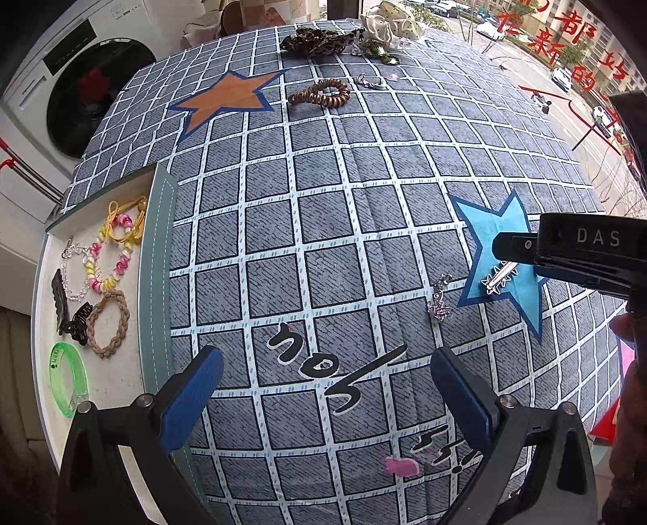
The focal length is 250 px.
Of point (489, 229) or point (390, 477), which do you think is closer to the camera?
point (390, 477)

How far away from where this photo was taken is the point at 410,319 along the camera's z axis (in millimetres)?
150

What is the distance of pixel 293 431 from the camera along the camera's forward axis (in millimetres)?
132

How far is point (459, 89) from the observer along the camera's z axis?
22.9 cm

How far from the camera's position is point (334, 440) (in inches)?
5.09

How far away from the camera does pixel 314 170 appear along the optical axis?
0.183 metres

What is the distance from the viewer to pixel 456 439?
12.5cm

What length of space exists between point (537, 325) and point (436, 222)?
121mm

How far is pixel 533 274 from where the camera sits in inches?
6.17

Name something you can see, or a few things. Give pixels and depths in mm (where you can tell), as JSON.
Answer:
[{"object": "brown coil hair tie", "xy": [319, 93]}, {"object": "white tray", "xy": [44, 306]}, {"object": "white dotted scrunchie", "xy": [390, 20]}, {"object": "small silver trinket", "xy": [440, 301], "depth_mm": 153}, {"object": "leopard scrunchie", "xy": [318, 40]}, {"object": "washing machine", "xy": [81, 93]}]

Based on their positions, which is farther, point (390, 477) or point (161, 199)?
point (161, 199)

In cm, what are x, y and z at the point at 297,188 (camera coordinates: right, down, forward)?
(-2.2, -6.6, 17.8)

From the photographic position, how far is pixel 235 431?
5.15 inches

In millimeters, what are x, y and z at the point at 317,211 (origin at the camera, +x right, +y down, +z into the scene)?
(-6, -45, 173)

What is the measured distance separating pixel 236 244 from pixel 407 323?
12.6 centimetres

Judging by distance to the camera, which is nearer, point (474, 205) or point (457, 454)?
point (457, 454)

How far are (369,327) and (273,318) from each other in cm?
6.0

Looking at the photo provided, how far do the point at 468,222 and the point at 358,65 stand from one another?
253mm
